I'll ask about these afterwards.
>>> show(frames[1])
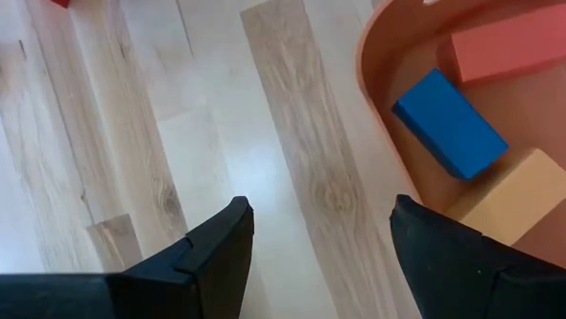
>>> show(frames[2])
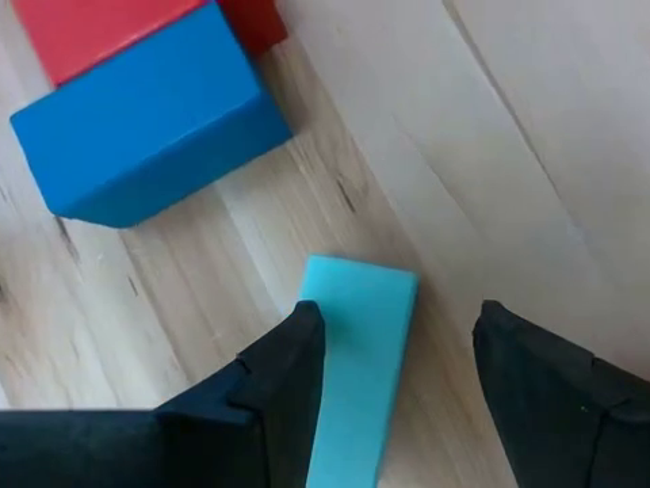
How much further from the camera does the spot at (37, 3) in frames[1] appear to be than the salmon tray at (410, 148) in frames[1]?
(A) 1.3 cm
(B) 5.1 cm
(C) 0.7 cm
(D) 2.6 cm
B
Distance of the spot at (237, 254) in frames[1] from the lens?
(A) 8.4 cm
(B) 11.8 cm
A
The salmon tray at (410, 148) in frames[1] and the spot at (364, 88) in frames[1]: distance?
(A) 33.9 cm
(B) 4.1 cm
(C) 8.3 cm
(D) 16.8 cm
C
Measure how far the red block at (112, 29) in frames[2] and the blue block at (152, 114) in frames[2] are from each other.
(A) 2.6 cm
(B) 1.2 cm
A
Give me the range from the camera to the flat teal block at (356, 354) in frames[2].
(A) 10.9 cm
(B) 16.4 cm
A
